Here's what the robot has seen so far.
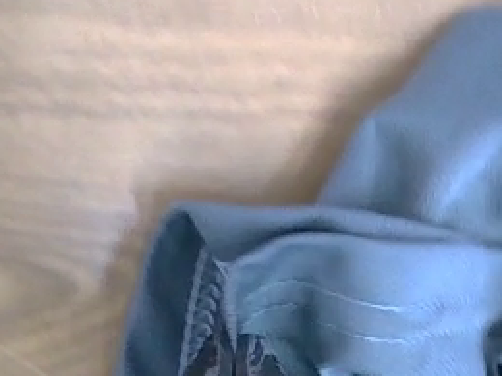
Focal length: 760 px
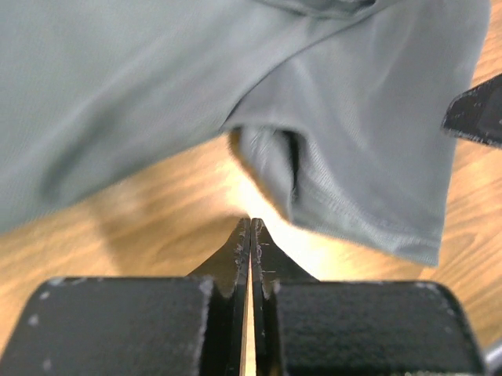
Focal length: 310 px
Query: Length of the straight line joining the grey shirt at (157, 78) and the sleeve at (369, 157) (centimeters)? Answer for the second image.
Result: About 11.7 cm.
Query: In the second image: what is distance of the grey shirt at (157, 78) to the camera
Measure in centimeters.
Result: About 14.1 cm.
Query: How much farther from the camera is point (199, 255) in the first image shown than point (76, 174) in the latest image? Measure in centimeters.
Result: 3.5 cm.
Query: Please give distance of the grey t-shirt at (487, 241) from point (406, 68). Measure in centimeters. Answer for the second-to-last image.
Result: About 5.2 cm.
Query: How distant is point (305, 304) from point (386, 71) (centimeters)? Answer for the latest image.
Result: About 17.6 cm.
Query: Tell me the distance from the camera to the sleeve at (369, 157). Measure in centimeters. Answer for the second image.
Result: About 16.9 cm.
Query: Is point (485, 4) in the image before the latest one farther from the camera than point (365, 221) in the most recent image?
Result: Yep.
